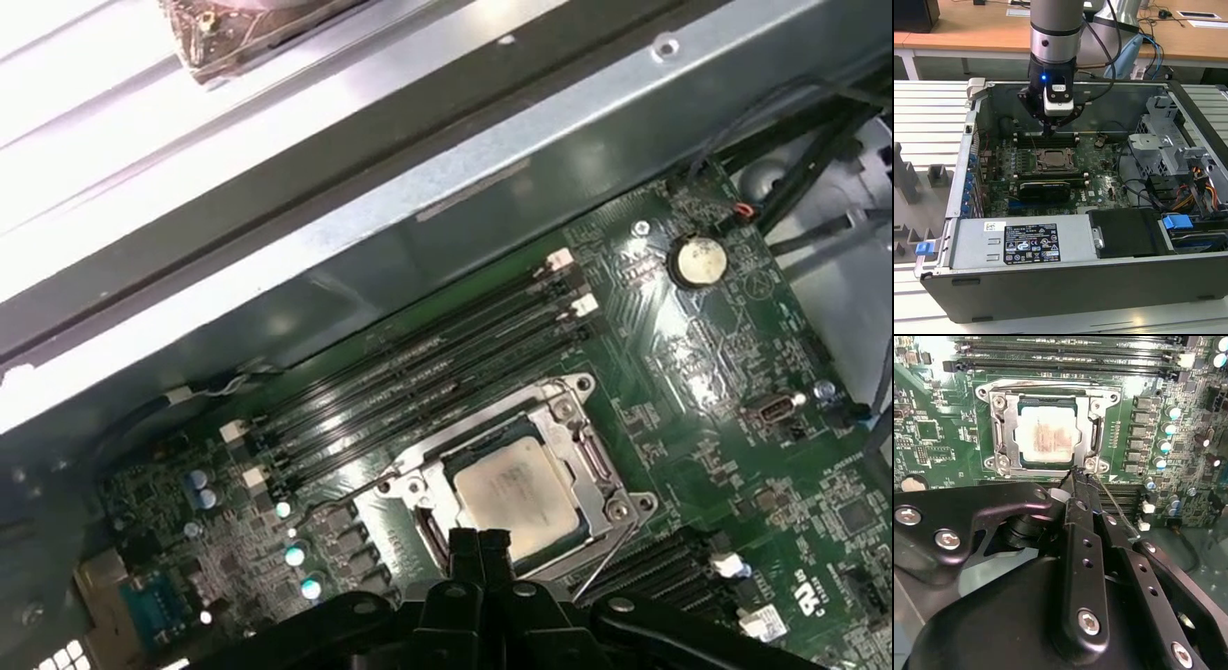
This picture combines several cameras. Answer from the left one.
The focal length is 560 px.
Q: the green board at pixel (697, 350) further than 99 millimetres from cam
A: Yep
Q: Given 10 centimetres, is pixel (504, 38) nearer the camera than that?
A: Yep
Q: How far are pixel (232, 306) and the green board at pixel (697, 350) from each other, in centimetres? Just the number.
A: 20.0
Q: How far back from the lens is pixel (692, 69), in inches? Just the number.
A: 3.4
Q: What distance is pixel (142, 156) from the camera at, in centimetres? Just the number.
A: 27.0
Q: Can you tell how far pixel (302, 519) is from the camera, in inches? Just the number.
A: 9.2
